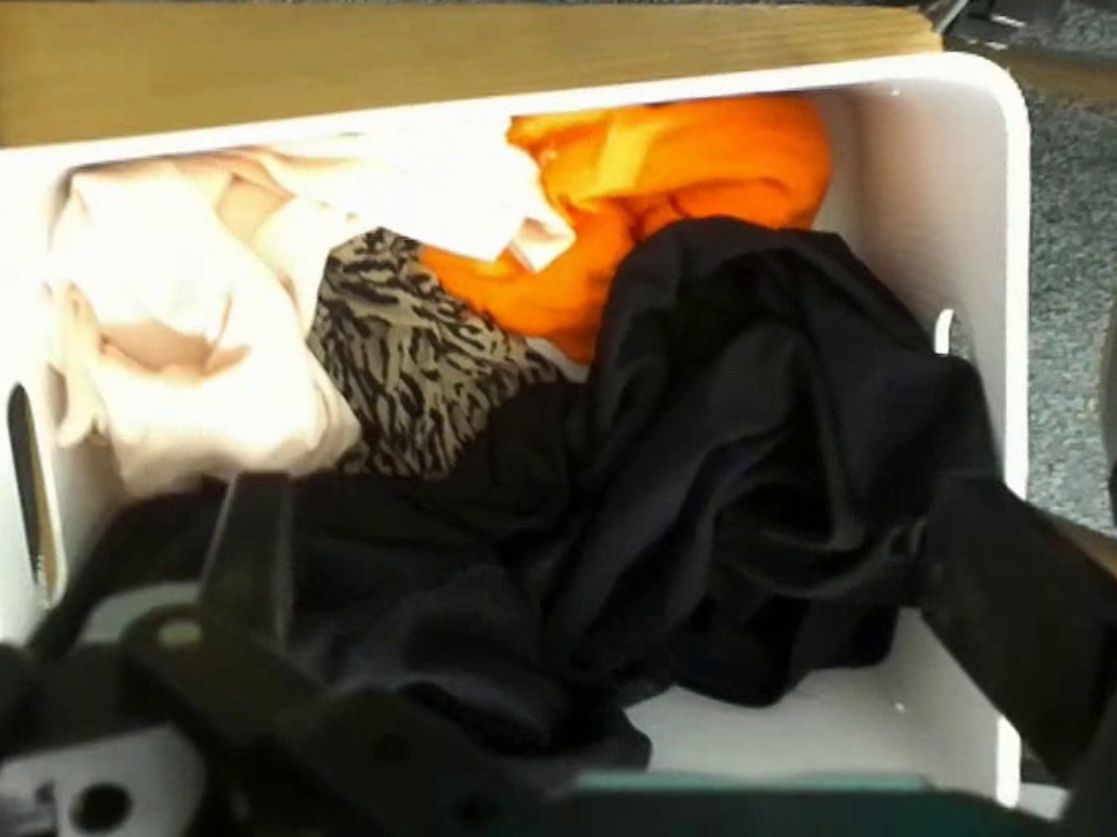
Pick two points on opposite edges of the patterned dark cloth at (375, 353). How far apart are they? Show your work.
True span ≈ 9.0 cm
Endpoints: (319, 303), (470, 438)
Span in pixels = √((470 - 319)² + (438 - 303)²) = 203 px
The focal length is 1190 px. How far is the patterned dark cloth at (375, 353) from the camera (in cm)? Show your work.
Depth = focal length × true span / span in pixels = 1190 × 9.0 / 203 = 52.8 cm
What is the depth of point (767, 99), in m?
0.498
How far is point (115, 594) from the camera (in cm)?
48.2
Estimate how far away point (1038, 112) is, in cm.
116.8
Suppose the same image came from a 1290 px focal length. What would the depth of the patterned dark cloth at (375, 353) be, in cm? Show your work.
Depth = focal length × true span / span in pixels = 1290 × 9.0 / 203 = 57.2 cm
